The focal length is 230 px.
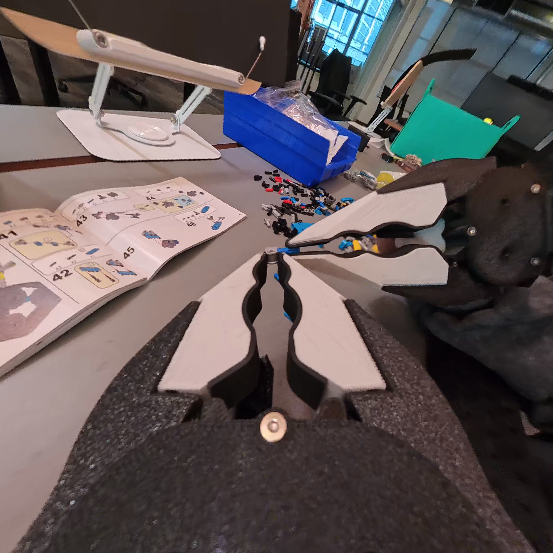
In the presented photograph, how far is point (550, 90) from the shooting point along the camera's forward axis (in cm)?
414.1

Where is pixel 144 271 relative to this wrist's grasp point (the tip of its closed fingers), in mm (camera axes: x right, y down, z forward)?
(-129, 10, 73)

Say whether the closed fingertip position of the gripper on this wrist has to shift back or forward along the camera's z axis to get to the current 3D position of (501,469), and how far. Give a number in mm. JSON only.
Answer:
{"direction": "forward", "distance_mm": 38}

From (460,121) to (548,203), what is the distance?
1298 mm

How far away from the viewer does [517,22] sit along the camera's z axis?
13.905 feet

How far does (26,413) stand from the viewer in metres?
0.138

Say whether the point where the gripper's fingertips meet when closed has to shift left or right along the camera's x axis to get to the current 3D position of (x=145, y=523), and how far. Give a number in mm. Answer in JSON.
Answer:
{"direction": "left", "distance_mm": 22}

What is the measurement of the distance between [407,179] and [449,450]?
0.140 metres

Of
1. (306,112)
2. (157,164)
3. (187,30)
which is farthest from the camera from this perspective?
(306,112)

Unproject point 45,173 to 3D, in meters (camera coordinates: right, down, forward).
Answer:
(-0.275, -0.123, 0.277)

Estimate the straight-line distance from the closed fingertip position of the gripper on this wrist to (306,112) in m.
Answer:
0.549

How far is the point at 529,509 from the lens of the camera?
0.580 feet

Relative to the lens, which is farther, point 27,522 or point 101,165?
point 101,165

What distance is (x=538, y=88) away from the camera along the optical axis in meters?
4.146

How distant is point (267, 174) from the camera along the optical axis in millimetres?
493

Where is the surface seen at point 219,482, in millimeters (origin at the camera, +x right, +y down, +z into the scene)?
(-11, 39, 43)

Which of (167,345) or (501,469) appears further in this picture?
(501,469)

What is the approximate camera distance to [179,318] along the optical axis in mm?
86

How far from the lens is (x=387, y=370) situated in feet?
0.223

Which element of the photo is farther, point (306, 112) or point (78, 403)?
point (306, 112)

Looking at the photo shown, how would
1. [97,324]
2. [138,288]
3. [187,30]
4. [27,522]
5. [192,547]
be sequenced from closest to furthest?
[192,547] < [27,522] < [97,324] < [138,288] < [187,30]

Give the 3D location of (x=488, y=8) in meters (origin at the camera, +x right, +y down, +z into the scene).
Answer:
(3.948, -4.993, 4.318)

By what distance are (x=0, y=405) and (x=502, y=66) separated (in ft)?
25.219

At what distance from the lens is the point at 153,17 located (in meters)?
0.272

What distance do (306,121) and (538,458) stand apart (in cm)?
65.0

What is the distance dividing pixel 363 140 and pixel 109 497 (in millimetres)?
1152

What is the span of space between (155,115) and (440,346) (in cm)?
67.8
